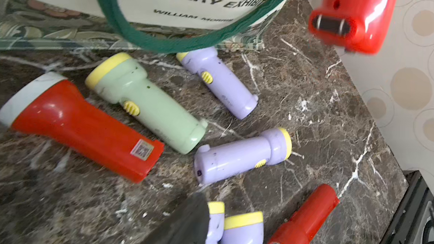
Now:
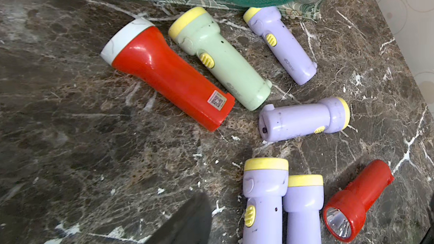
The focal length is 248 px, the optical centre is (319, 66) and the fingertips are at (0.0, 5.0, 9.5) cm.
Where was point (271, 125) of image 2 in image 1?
[205, 167]
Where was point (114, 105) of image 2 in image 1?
[16, 171]
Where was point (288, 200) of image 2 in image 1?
out of view
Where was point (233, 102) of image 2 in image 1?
[162, 149]
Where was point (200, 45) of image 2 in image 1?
[122, 93]
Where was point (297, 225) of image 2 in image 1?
out of view
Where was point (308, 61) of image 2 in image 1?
[248, 95]
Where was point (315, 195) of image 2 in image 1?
[253, 234]
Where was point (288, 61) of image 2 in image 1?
[226, 97]
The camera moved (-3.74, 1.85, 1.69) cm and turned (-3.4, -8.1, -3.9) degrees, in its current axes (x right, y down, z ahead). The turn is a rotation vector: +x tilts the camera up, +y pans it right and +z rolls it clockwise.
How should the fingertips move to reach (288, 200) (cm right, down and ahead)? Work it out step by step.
Match in image 1: out of view, so can't triangulate
Depth by eye ≈ 25.9 cm
Right of the camera ≈ -3.3 cm
Down from the camera ≈ 13.1 cm
From the fingertips = (right, down, depth) - fingertips = (-3.3, 13.1, 25.9) - (0.0, 5.0, 9.5) = (-3.3, 8.1, 16.4) cm
Would the fingertips close on that exact spot? no
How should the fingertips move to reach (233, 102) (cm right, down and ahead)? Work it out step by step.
Match in image 1: (162, 149)
Lens distortion: small
With the camera's turn undone = (162, 149) rotated by (3.4, 8.1, 3.9) degrees = (205, 119)
Parallax in x = 205 - 233 = -28 px
Pixels from centre = 205 - 319 = -114 px
Depth = (focal length * move right - pixels from centre * move ahead) / parallax = (248 * (-3.74) - (-114) * 1.69) / (-28) = (-927.52 - (-192.66)) / (-28) = -734.86 / (-28) = 26.2 cm
Right of the camera ≈ -9.1 cm
Down from the camera ≈ 3.6 cm
From the fingertips = (right, down, depth) - fingertips = (-9.1, 3.6, 26.2) - (0.0, 5.0, 9.5) = (-9.1, -1.4, 16.7) cm
Would the fingertips close on that exact spot? no
